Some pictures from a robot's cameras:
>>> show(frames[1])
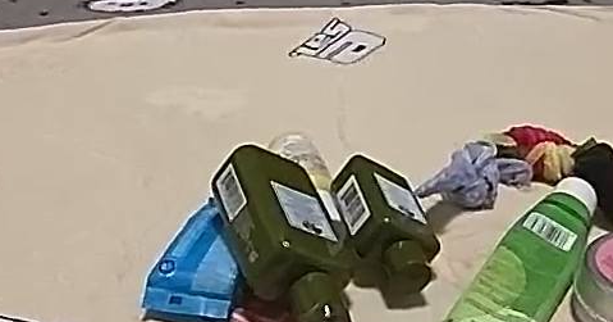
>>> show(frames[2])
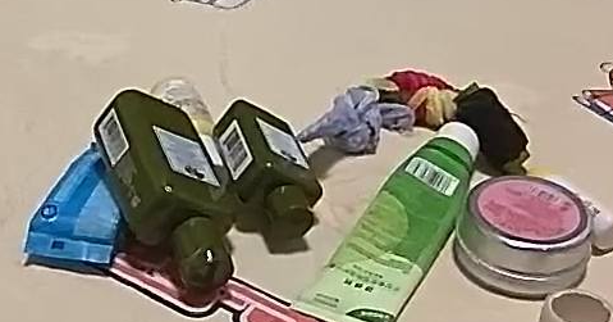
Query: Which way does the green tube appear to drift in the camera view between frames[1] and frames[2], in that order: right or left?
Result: left
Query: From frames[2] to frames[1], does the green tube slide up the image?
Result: no
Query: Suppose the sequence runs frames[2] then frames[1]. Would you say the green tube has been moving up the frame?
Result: no
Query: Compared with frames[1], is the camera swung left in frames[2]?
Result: no
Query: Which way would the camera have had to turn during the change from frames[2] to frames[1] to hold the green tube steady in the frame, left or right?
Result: right
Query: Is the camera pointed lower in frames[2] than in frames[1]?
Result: yes
